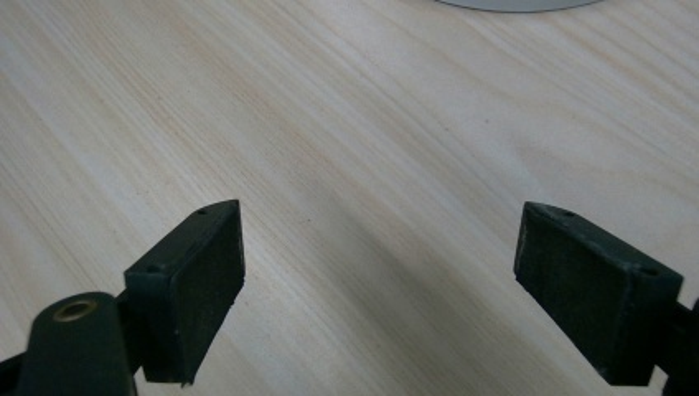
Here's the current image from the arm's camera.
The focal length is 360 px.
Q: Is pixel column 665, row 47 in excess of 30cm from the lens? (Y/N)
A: N
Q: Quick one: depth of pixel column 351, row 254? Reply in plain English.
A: 14.1cm.
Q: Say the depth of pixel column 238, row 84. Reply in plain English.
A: I'd say 15.9cm.
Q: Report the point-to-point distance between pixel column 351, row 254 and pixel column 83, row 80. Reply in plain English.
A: Looks like 15.1cm.
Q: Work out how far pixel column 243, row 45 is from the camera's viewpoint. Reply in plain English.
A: About 16.2cm from the camera.
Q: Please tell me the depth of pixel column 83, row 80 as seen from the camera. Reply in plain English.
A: Somewhere near 16.8cm.
